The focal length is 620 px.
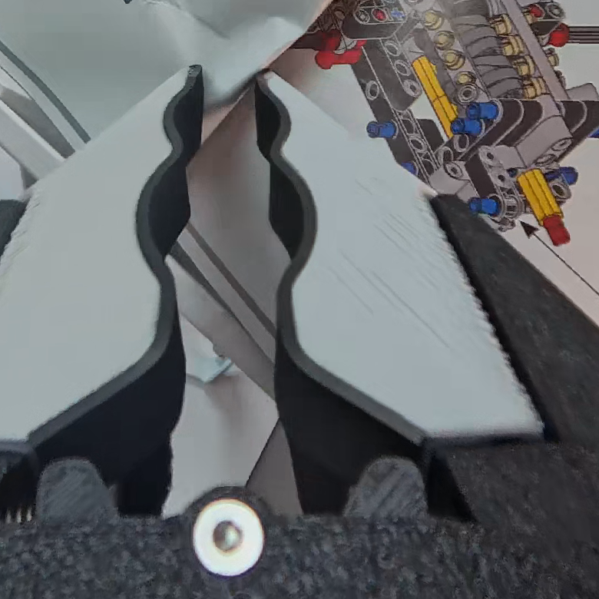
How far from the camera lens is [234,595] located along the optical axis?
0.056 m

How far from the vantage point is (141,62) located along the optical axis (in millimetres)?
146

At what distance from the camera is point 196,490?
12.88 inches

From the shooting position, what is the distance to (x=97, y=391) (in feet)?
0.233
